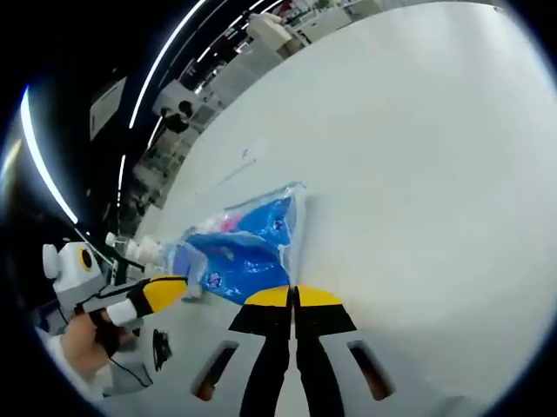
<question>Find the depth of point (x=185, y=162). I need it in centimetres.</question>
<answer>84.2</answer>
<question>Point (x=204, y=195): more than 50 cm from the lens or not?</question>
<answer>Nope.</answer>
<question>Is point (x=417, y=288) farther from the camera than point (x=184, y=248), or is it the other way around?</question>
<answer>point (x=184, y=248)</answer>
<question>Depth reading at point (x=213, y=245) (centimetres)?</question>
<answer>15.9</answer>
